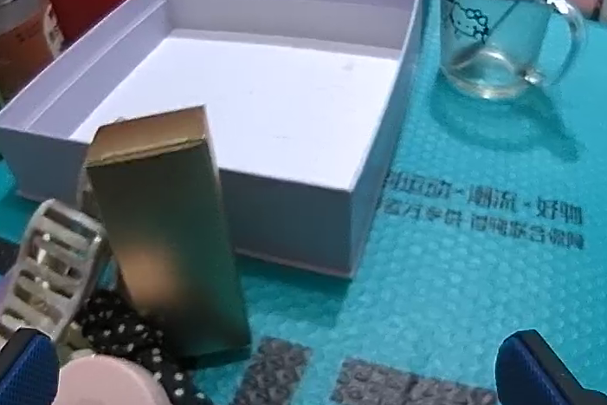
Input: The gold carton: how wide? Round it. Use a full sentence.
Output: The gold carton has a width of 0.04 m.
